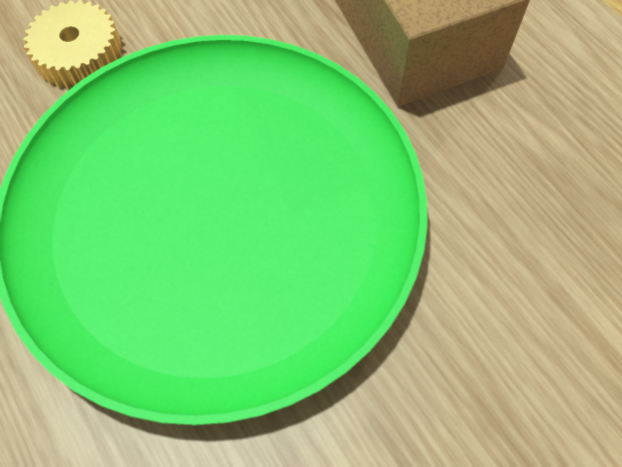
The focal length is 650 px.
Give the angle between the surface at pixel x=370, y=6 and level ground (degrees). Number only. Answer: 90
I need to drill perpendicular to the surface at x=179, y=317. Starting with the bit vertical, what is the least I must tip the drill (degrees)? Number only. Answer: 0
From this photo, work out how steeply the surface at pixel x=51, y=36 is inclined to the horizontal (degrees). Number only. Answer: 0
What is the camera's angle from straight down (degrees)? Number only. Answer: 25
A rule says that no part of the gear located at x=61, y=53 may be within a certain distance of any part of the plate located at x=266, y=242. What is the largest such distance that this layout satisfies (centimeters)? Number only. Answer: 1
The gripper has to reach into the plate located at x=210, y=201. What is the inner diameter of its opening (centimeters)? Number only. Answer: 17
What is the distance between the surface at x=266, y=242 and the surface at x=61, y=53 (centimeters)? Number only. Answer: 13
